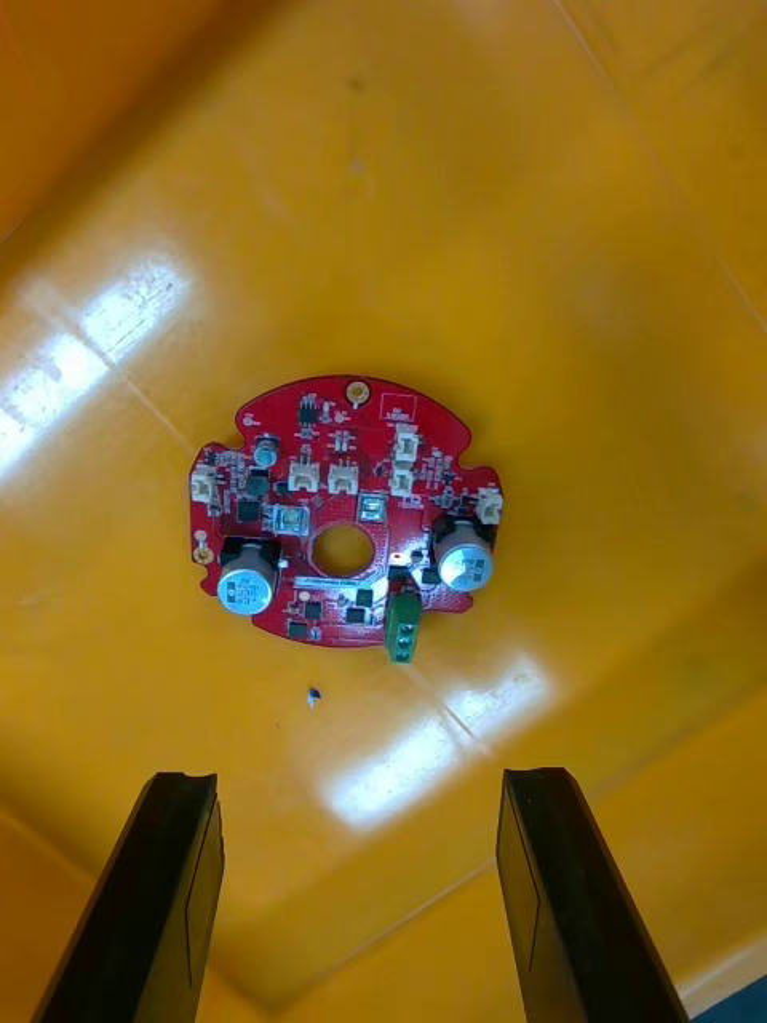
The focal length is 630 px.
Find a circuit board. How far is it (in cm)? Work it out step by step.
Location: (344, 512)
Edge pixels: (190, 482), (494, 541)
Apparent size = sqrt((494 - 190)**2 + (541 - 482)**2) = 310 px
Physical size ~ 8.7 cm
Distance = focal length * physical size / apparent size = 630 * 8.7 / 310 = 17.7 cm
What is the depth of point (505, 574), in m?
0.203
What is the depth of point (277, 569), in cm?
18.6
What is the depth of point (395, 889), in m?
0.241
